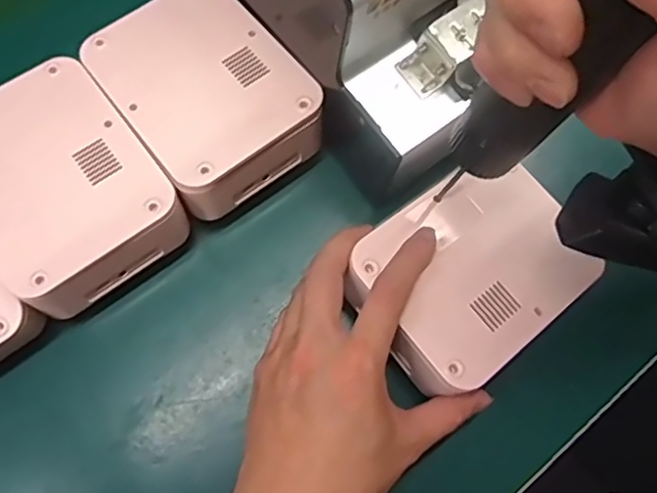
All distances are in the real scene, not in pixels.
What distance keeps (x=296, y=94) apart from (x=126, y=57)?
10.4 cm

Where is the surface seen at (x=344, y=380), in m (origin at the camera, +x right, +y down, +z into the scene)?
(0.007, 0.062, 0.279)

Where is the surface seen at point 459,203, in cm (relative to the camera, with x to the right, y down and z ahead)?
(7.4, -2.4, 34.1)

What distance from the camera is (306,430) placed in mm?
279

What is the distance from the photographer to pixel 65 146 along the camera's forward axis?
0.333 m

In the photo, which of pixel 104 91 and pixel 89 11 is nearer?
pixel 104 91

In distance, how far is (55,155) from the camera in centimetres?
33.1

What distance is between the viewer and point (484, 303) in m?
0.323

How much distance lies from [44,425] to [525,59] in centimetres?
31.5

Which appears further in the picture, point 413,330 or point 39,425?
point 39,425

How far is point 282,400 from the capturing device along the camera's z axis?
292 mm

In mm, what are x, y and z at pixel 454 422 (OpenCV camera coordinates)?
(67, 93, 318)

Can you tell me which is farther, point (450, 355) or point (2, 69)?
point (2, 69)

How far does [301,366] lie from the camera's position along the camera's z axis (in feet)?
0.953

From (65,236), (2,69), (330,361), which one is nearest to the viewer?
(330,361)

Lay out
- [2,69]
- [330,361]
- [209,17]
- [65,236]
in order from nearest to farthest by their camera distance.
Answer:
[330,361] < [65,236] < [209,17] < [2,69]

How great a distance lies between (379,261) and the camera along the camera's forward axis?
32.2 centimetres

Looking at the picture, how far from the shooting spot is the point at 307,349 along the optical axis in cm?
29.2

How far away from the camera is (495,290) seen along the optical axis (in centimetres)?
32.7

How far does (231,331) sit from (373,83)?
0.168m

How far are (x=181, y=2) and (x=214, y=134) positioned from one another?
0.098 m

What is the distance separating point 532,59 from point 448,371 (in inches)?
6.57

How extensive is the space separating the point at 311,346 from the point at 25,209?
0.170 m
